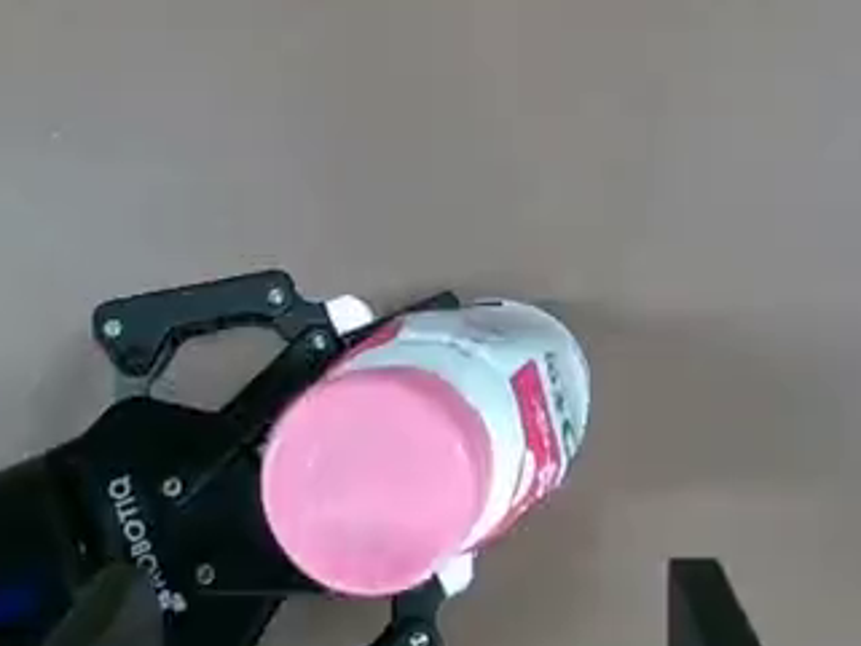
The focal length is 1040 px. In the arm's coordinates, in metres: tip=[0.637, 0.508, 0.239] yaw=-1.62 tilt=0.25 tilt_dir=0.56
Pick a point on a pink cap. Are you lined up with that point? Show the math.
Pink cap: pixel (376, 470)
Going straight down, the gripper lands at: (453, 541)
Error right in the picture ≈ -0.014 m
Error up in the picture ≈ 0.012 m
Picture right, in the arm's axes = (cos(yaw), sin(yaw)) = (cos(-1.62), sin(-1.62)) = (-0.049, -0.999)
Picture up, in the arm's axes = (-sin(yaw), cos(yaw)) = (0.999, -0.049)
Move = error right * picture right + error up * picture up = -0.014 * (-0.049, -0.999) + 0.012 * (0.999, -0.049) = (0.013, 0.013) m
Goal = tip + move = (0.637, 0.508) + (0.013, 0.013) = (0.650, 0.521) m
Length of the move = sqrt(0.013^2 + 0.013^2) = 0.018 m
Lined up (within 0.02 m)? 0.018 < 0.02, so yes
